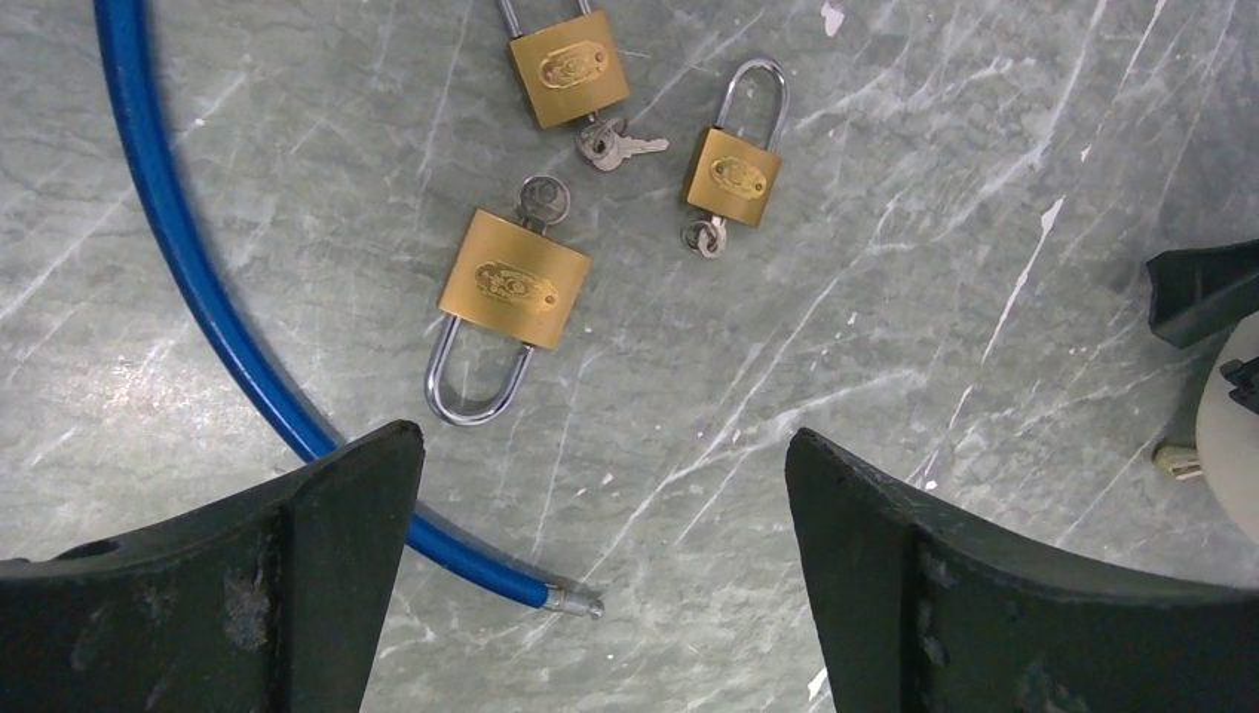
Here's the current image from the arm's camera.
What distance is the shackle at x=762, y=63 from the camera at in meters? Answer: 0.261 metres
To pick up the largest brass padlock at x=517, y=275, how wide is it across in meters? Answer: 0.047 metres
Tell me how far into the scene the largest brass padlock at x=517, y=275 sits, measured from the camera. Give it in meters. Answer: 0.236 metres
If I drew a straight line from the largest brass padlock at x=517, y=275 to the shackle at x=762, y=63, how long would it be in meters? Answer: 0.134 metres
